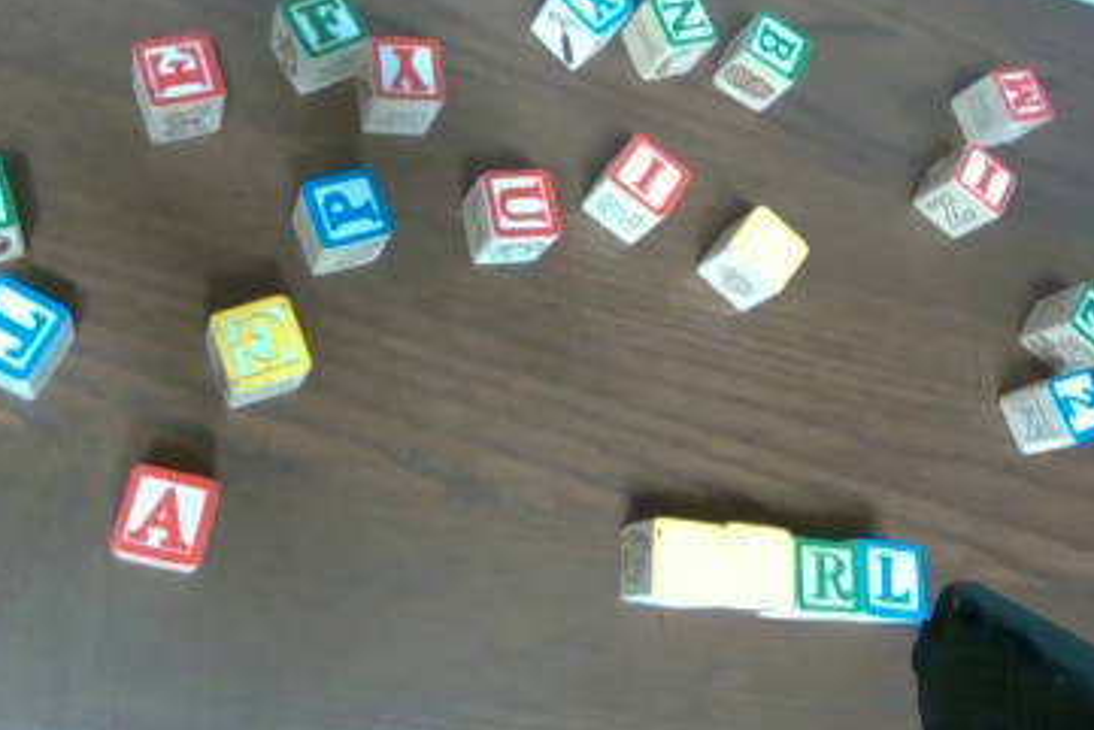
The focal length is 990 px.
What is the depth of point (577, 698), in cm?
37.8
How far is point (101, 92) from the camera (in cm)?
40.8
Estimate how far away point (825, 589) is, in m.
0.386
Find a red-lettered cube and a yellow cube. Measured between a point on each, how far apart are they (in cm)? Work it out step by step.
Red-lettered cube: pixel (168, 507), depth ≈ 33.3 cm
Yellow cube: pixel (256, 346), depth ≈ 35.8 cm
Gap across the image ≈ 5.9 cm
Depth gap = 35.8 − 33.3 = 2.5 cm
Straight-line distance = √(gap across the image² + depth gap²) = √(5.9² + 2.5²) = 6.4 cm
